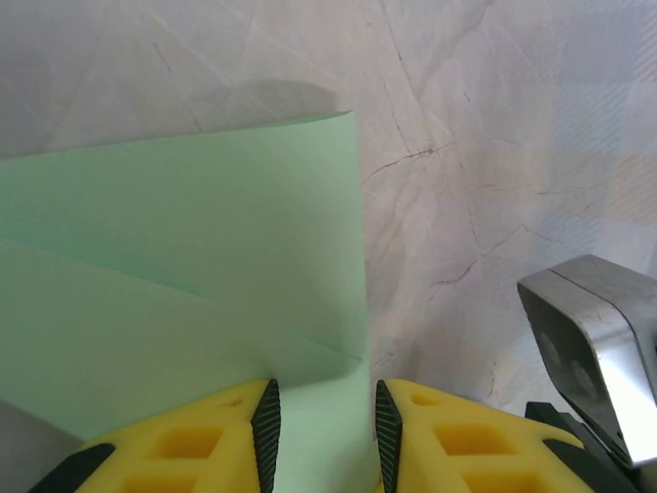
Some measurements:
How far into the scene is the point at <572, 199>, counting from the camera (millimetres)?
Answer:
~216 millimetres
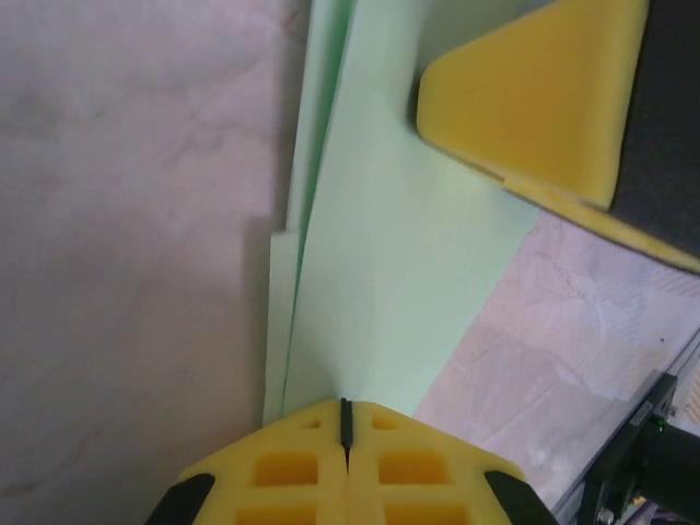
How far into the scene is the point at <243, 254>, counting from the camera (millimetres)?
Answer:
~72 millimetres
